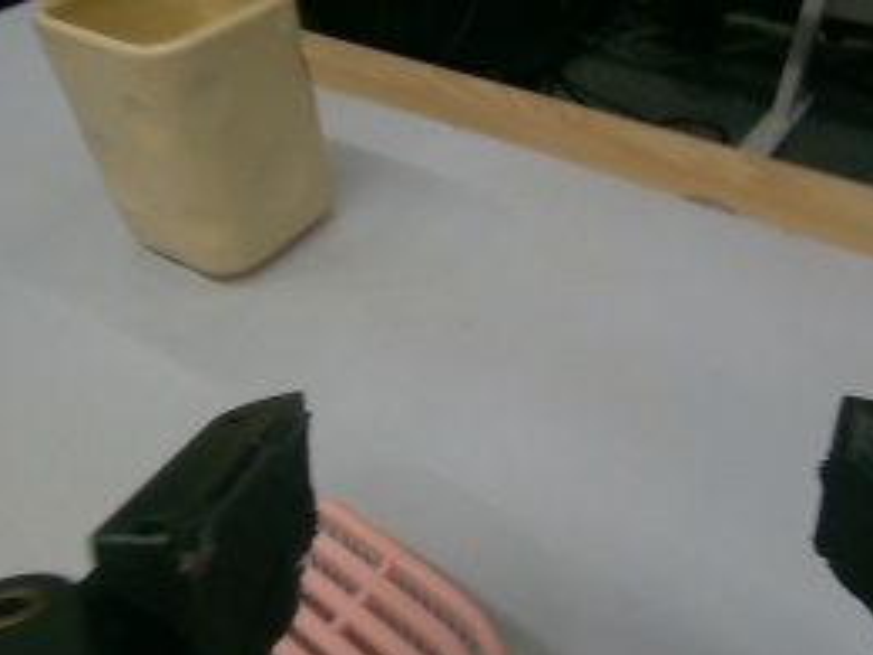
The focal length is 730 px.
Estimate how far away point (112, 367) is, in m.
0.310
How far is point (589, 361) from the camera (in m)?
0.309
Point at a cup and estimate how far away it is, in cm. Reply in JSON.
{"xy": [182, 75], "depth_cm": 26.8}
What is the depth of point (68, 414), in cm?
29.3
